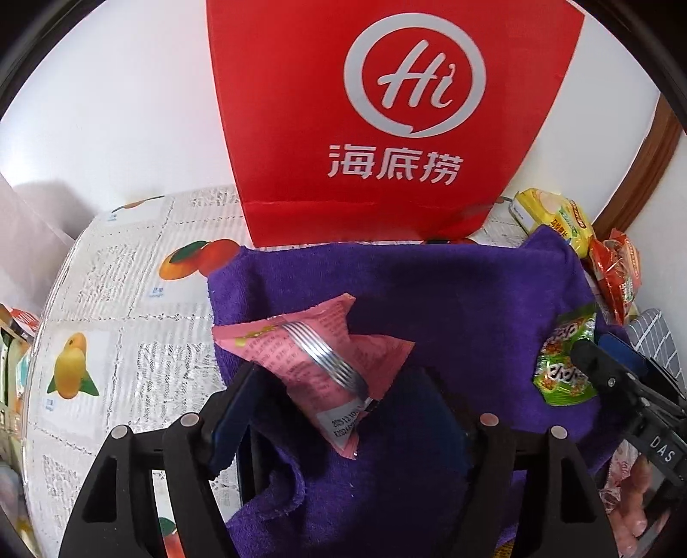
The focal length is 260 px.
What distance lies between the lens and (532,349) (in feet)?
0.589

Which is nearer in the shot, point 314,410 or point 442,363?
point 314,410

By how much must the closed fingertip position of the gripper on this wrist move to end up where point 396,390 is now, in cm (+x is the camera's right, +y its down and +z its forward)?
(3.6, 2.3, 2.7)

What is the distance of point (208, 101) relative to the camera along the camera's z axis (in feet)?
0.605

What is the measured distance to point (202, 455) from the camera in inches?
2.38

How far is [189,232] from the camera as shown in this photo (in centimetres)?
23.2

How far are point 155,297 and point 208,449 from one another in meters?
0.178

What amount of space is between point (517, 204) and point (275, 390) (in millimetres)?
352

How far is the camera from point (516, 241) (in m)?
0.269

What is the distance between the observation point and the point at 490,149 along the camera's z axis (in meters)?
0.145

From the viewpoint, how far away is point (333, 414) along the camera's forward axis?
0.120 metres

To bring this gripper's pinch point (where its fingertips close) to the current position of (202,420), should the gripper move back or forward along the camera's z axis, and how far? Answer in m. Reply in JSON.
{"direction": "back", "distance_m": 0.060}

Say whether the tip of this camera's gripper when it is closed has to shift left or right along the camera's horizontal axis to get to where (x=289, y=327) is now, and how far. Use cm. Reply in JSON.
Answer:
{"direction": "left", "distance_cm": 2.2}

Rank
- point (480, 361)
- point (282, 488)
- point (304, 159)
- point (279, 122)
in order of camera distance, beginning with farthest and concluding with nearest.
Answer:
point (480, 361) > point (304, 159) > point (279, 122) > point (282, 488)

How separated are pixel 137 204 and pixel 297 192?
0.816 feet

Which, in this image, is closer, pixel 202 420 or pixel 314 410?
pixel 202 420

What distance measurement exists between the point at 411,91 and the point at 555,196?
0.943 feet

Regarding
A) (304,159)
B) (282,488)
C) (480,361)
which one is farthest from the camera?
(480,361)

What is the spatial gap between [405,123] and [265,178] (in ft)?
0.325

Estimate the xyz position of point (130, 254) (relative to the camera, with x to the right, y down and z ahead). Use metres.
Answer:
(-0.217, -0.046, 0.209)

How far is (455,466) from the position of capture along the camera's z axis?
6.5cm

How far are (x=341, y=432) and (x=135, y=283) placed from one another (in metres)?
0.218

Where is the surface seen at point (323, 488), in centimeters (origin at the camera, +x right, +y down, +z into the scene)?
(-0.9, 10.7, 12.2)

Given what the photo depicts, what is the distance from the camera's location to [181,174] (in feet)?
0.819

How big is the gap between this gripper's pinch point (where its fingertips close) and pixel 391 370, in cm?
3.3

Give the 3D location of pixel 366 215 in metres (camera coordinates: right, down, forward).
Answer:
(0.021, -0.065, 0.200)

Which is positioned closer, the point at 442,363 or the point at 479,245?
the point at 442,363
